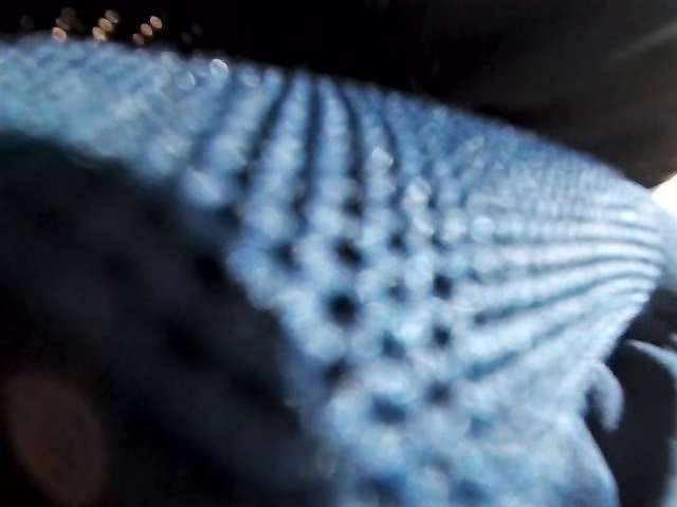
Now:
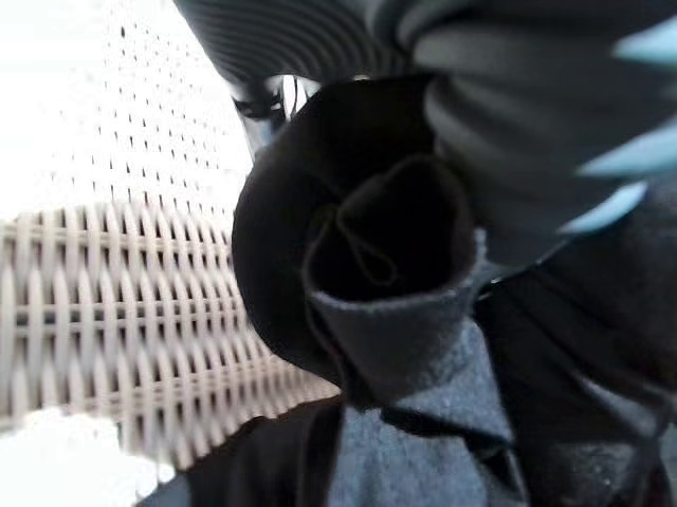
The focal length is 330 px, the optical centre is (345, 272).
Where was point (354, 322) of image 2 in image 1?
on the gripper
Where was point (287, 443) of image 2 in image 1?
on the gripper
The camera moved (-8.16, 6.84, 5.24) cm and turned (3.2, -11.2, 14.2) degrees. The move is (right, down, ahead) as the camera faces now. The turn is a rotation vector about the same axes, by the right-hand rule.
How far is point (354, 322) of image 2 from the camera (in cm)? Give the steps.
Same point in image 1: it moves with the camera, so can't triangulate
Depth by eye ≈ 6.2 cm
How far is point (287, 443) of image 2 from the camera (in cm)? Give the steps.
Same point in image 1: it moves with the camera, so can't triangulate
Depth by eye ≈ 8.7 cm
